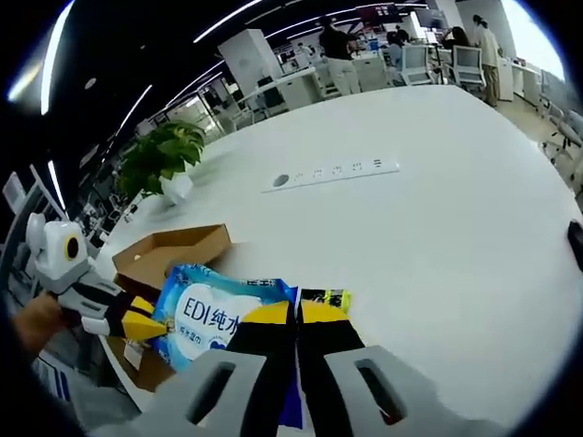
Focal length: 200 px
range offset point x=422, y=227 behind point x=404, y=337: 0.071 meters
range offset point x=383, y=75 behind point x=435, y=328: 1.755 meters
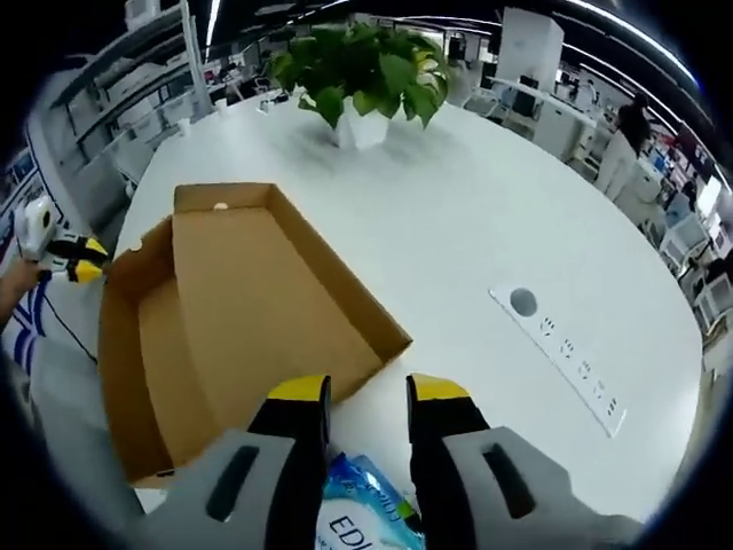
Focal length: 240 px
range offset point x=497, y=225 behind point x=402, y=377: 0.118 meters
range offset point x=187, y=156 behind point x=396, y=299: 0.336 meters
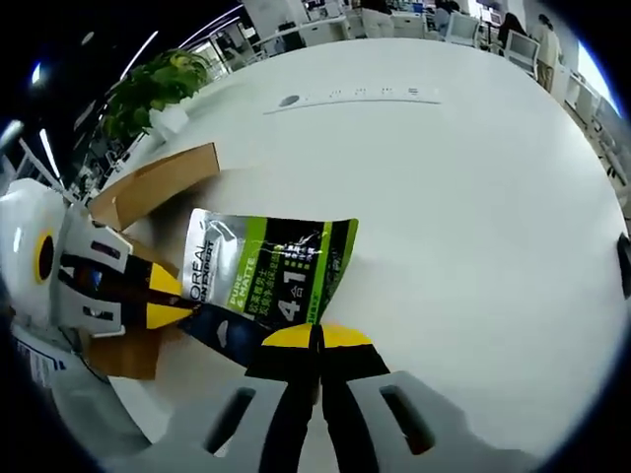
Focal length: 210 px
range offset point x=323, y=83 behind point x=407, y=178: 0.151 meters
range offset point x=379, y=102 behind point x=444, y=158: 0.072 meters
